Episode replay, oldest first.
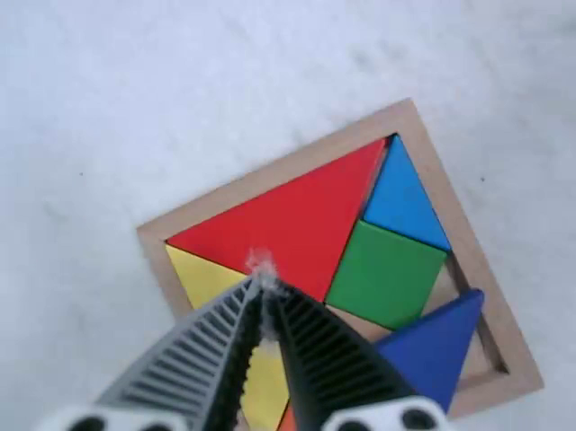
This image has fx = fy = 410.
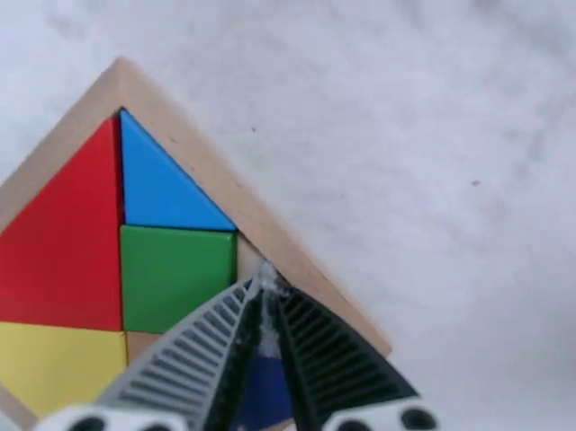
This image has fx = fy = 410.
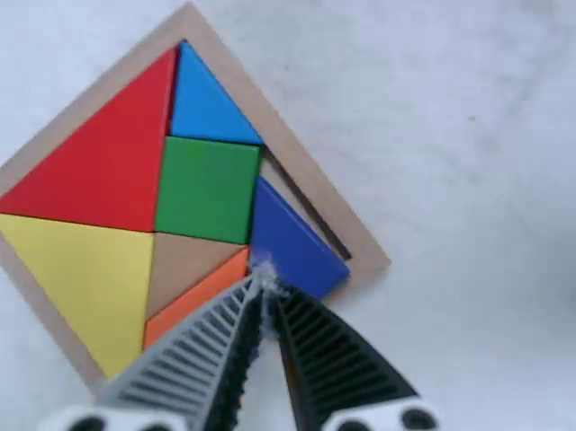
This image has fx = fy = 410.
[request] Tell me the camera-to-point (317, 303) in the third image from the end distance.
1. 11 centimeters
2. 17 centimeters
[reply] 1
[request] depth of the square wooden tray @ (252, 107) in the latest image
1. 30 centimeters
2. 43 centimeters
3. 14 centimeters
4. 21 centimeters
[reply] 3
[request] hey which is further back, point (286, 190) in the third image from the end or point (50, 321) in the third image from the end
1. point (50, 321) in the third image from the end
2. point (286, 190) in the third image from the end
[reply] 1
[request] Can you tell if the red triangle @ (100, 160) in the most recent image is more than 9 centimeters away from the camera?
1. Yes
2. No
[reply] 1
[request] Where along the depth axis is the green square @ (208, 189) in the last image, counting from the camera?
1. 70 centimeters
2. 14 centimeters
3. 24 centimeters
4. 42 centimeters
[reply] 2
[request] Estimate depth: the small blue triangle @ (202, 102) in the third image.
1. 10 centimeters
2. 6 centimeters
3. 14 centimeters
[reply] 3
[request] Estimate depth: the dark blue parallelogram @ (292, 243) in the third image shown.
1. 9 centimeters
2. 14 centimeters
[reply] 2
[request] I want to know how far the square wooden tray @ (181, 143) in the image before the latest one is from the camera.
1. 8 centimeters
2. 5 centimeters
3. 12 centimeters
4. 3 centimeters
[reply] 3
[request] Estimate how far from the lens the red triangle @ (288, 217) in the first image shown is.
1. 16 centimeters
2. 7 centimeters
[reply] 1
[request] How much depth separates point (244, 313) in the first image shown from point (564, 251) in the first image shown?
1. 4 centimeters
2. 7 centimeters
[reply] 1
